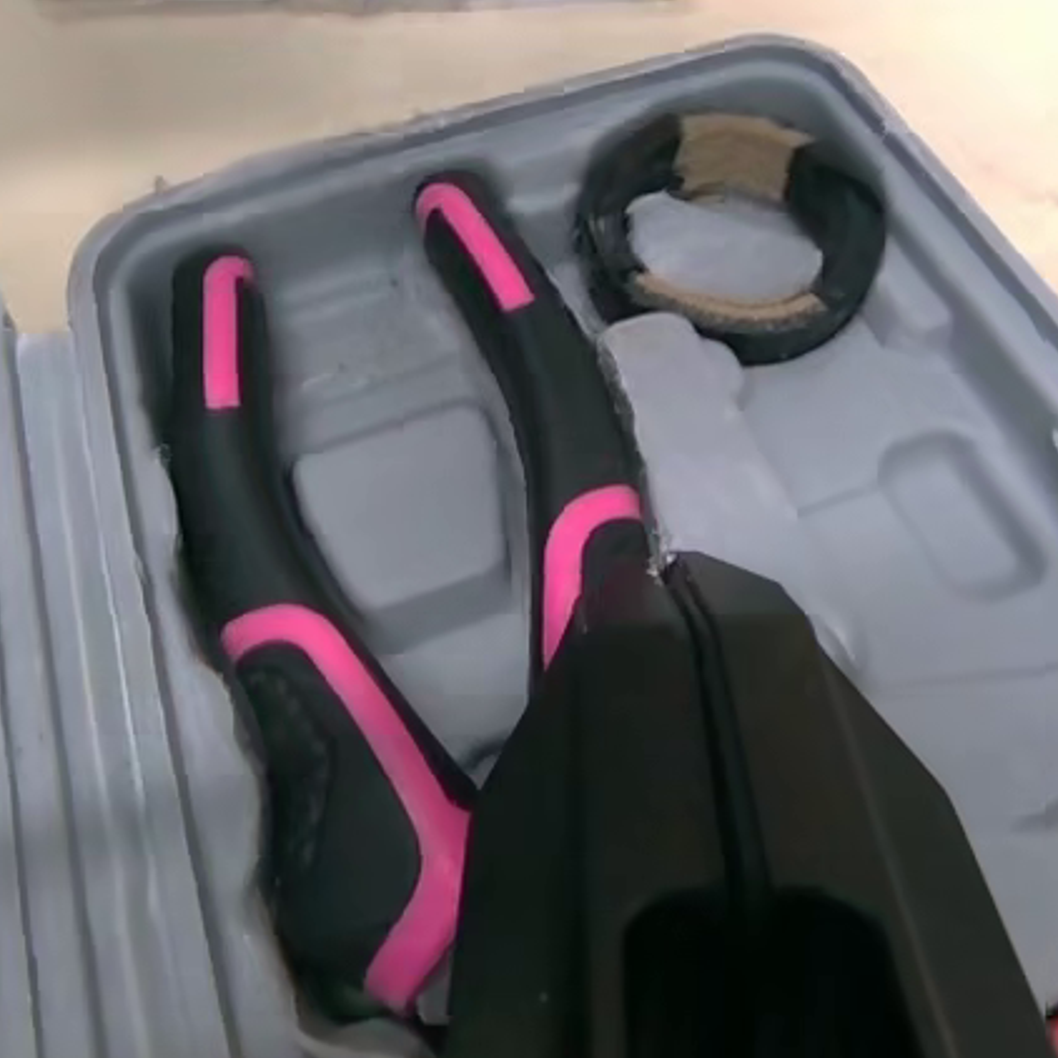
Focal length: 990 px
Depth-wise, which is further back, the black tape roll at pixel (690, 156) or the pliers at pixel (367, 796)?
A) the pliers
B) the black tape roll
B
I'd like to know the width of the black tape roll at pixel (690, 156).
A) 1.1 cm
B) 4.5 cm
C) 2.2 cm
B
